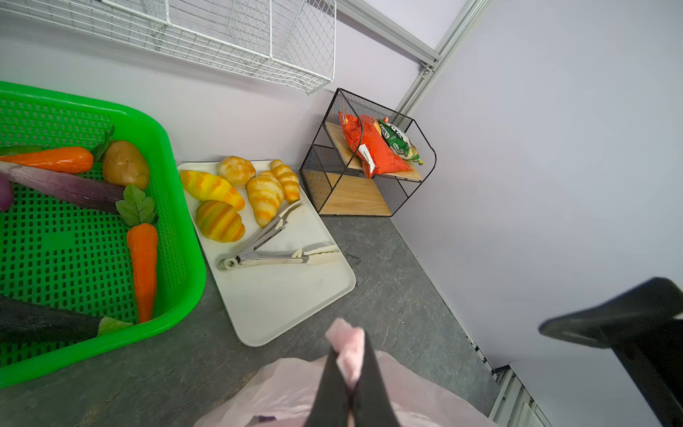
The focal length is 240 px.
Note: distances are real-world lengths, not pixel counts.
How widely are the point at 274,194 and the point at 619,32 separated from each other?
75.6cm

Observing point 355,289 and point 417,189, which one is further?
point 417,189

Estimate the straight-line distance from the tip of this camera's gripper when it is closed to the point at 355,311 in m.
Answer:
0.44

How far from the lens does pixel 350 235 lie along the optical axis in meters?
0.65

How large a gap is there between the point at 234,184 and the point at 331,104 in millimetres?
286

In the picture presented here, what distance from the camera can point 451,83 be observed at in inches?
27.07

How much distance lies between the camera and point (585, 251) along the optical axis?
523 millimetres

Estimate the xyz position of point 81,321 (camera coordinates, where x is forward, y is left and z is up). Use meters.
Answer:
(0.275, 0.304, -0.119)

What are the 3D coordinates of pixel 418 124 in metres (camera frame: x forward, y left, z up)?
(0.769, -0.235, 0.257)

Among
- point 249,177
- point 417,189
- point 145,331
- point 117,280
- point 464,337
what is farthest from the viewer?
point 417,189

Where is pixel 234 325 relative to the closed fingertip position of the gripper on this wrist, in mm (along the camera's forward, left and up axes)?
(276, 170, -115)

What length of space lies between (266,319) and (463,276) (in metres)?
0.56

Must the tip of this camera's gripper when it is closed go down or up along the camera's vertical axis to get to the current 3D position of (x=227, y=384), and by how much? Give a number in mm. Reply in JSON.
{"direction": "down", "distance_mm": 177}

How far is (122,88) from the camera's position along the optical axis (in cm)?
39.5

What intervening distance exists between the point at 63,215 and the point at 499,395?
909 millimetres

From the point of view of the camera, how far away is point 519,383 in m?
0.63

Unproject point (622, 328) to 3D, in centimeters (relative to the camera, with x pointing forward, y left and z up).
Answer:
(14.6, -16.9, -6.8)

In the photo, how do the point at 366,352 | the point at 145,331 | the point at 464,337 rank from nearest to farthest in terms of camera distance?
the point at 366,352
the point at 145,331
the point at 464,337

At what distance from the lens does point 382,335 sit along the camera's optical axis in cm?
50.9

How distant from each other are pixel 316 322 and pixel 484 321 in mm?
507

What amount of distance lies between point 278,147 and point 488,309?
71.2 centimetres

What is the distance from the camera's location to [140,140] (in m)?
0.42

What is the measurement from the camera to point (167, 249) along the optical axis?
1.189 ft

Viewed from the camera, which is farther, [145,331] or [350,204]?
[350,204]

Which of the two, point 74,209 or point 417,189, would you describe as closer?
point 74,209

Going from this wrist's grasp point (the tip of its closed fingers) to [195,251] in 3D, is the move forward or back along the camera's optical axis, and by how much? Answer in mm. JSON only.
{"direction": "forward", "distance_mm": 232}

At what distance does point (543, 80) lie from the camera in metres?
0.55
